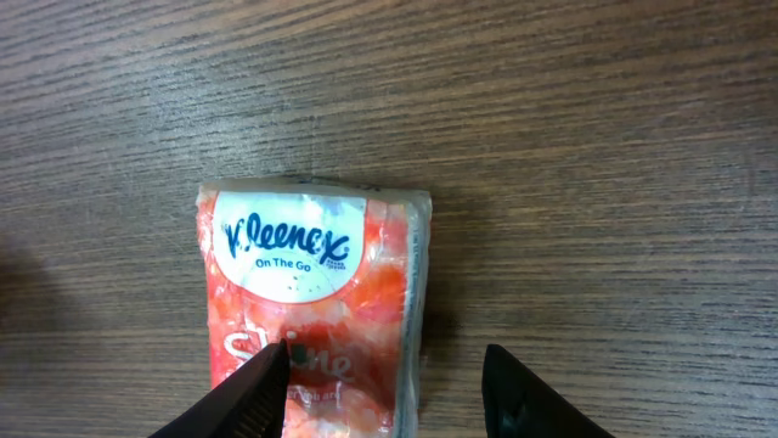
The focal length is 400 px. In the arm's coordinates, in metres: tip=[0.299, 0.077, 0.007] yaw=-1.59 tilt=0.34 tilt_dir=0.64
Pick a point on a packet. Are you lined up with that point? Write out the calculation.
Packet: at (314, 247)
Going straight down, the gripper lands at: (384, 363)
Gap right in the picture ≈ -0.014 m
Gap up in the picture ≈ 0.029 m
Picture right, in the arm's axes = (cos(yaw), sin(yaw)) = (cos(-1.59), sin(-1.59)) = (-0.019, -1.000)
Picture up, in the arm's axes = (-sin(yaw), cos(yaw)) = (1.000, -0.019)
Move = gap right × picture right + gap up × picture up = -0.014 × (-0.019, -1.000) + 0.029 × (1.000, -0.019) = (0.029, 0.013) m
New position = tip + move = (0.299, 0.077) + (0.029, 0.013) = (0.328, 0.090) m
Length of the move = √(0.029² + 0.013²) = 0.032 m
Lined up (within 0.02 m)? 0.032 ≥ 0.02, so no
